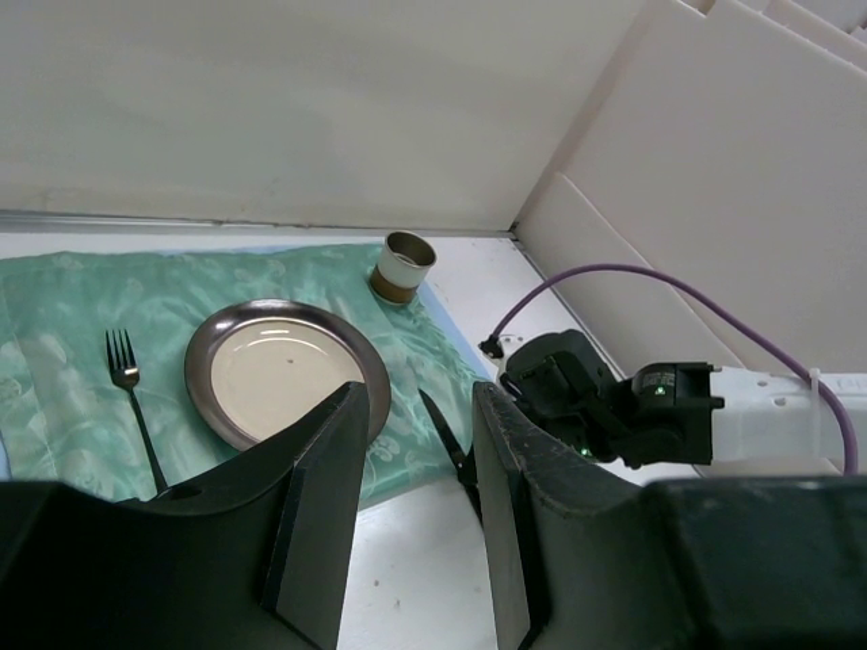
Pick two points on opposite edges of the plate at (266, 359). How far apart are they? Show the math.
Real size ≈ 21.6 cm
Opposite edges: (186, 379), (383, 366)
Size in the image = √((383 − 186)² + (379 − 366)²) = 197 px
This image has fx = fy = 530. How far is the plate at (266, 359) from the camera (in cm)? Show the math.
Distance = focal length × real size ÷ size in the image = 530 × 21.6 ÷ 197 = 58.1 cm
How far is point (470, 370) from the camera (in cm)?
73.0
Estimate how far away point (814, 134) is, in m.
0.71
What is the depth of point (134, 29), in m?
0.52
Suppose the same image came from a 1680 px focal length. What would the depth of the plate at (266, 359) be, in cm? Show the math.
Distance = focal length × real size ÷ size in the image = 1680 × 21.6 ÷ 197 = 184.2 cm
